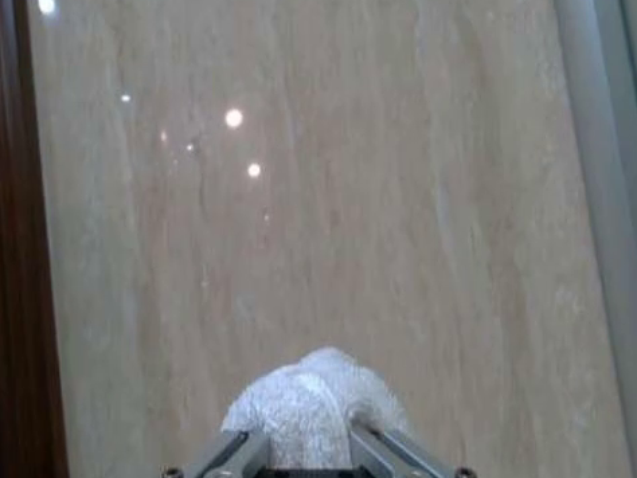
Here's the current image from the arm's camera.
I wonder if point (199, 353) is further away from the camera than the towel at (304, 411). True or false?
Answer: True
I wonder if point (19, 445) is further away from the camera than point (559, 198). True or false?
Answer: False
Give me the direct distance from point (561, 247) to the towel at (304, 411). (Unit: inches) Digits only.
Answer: 13
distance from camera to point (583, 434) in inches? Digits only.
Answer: 15
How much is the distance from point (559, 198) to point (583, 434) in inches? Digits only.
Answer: 6
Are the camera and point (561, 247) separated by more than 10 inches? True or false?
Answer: True
